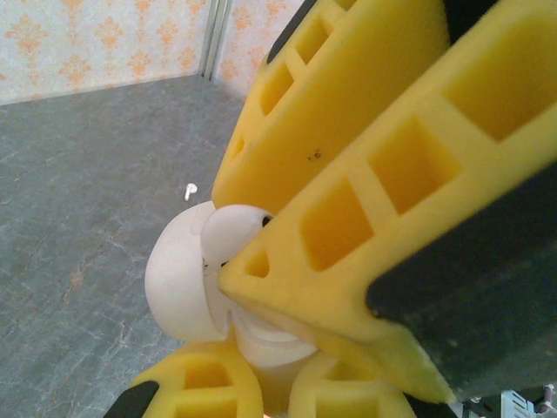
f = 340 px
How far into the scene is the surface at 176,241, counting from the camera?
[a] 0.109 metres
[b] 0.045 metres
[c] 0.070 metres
[c] 0.070 metres
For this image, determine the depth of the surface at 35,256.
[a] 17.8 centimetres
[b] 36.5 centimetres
[b] 36.5 centimetres
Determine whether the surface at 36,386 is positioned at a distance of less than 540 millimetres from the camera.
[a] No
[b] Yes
[b] Yes
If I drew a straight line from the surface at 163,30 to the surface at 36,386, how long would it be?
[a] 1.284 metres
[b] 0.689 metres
[b] 0.689 metres
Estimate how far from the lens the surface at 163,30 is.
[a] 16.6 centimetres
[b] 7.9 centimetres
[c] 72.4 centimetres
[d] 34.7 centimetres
[c] 72.4 centimetres
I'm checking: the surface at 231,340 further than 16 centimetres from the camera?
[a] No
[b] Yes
[a] No
